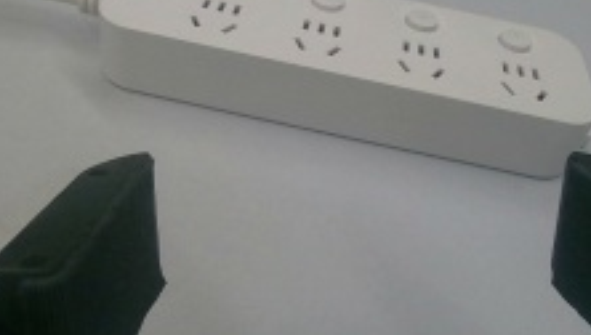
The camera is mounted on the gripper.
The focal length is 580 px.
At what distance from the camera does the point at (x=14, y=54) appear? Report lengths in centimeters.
23.8
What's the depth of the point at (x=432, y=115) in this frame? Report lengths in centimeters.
21.9
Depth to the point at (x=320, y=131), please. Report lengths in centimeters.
23.3
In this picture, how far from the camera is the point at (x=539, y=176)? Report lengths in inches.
9.1
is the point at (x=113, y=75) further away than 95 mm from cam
yes
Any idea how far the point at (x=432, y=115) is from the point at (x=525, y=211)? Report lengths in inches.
2.0
